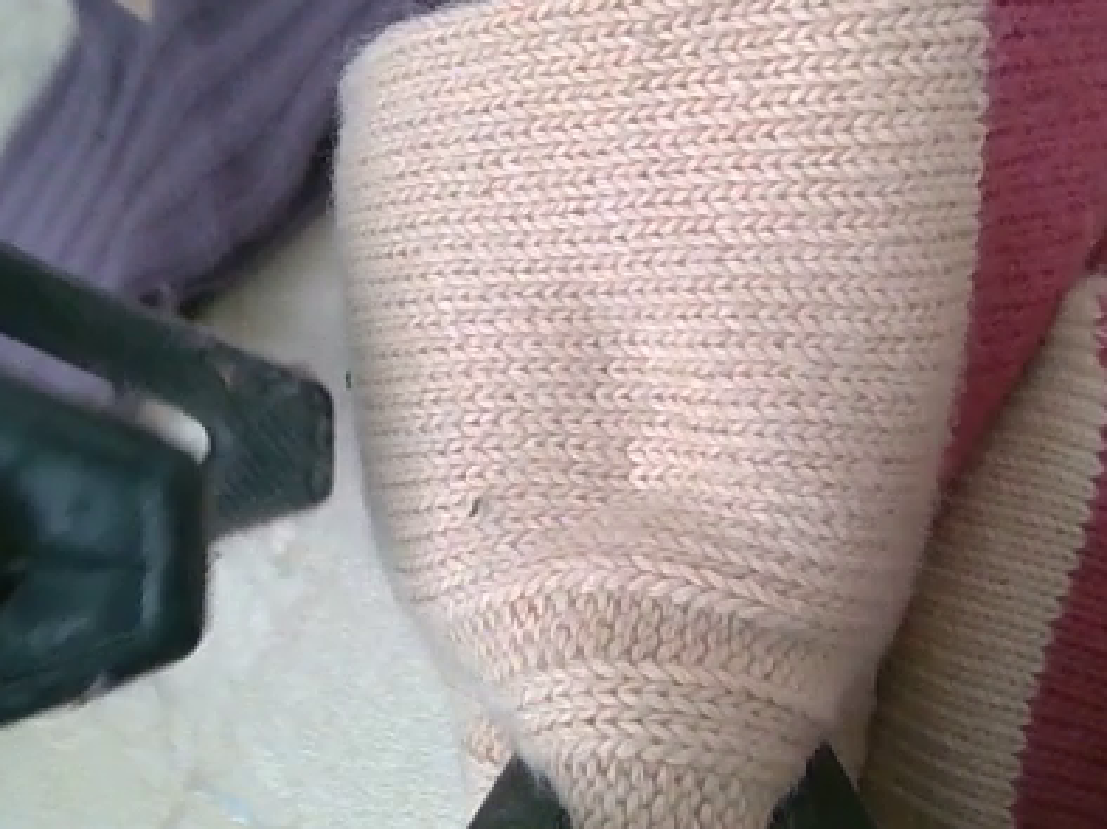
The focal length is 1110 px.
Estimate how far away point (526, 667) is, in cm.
7.8
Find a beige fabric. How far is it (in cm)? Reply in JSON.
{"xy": [658, 195], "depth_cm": 7.9}
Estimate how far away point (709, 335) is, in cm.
7.8
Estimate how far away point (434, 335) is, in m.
0.09
